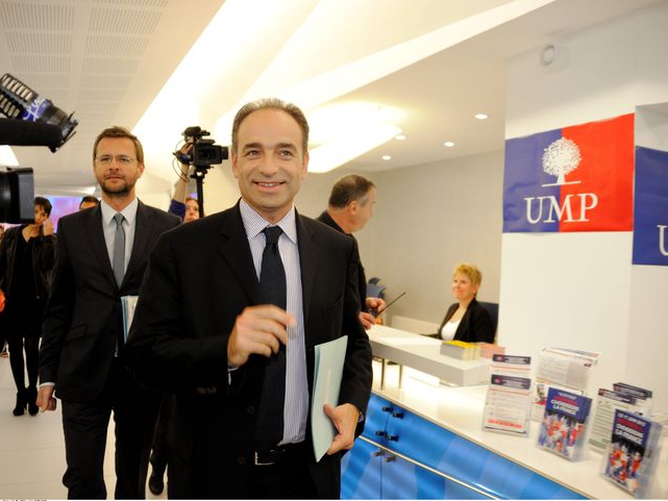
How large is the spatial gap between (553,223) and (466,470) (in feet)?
5.69

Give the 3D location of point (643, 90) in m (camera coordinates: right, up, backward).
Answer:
(1.64, 0.85, -3.09)

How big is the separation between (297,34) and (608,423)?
5254mm

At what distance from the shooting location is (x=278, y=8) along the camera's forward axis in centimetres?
572

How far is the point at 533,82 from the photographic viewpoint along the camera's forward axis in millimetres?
3778

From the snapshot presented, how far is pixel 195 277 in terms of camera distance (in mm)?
1338

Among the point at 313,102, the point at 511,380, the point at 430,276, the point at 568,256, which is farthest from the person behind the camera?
the point at 430,276

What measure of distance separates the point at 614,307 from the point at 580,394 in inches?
45.7

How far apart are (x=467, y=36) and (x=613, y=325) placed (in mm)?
2084

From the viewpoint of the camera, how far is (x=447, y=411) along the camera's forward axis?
8.66 feet

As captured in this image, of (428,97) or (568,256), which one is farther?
(428,97)

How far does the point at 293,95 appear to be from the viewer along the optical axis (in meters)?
6.58

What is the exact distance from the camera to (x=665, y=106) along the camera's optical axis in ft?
10.2

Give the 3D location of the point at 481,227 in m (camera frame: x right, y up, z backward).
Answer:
(2.21, 0.34, -8.66)

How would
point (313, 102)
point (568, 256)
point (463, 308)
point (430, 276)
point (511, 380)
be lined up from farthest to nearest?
point (430, 276) → point (313, 102) → point (463, 308) → point (568, 256) → point (511, 380)

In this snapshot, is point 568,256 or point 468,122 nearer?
point 568,256

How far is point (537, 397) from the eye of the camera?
2.53 metres

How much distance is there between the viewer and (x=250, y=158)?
1384 mm

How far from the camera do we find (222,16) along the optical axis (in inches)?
244

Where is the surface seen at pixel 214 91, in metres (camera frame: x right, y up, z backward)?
(-1.65, 2.19, -7.84)

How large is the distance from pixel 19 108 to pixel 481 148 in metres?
7.33

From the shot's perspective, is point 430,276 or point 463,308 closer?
point 463,308

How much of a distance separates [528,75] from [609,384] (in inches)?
80.2
